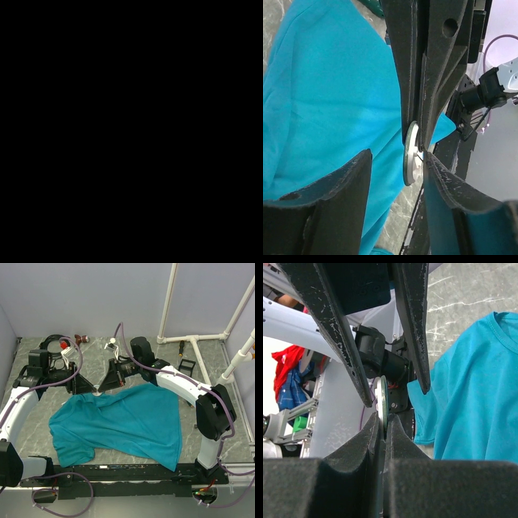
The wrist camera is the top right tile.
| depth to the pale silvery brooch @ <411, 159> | 14.1 centimeters |
